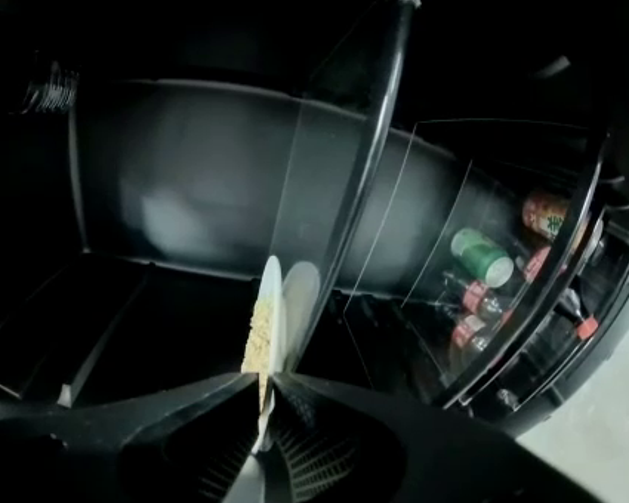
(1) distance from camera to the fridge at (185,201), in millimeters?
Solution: 283
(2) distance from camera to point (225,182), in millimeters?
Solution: 286
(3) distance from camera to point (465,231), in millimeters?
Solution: 400
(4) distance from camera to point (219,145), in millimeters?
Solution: 265
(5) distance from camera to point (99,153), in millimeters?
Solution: 220
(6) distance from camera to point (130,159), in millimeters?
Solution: 238
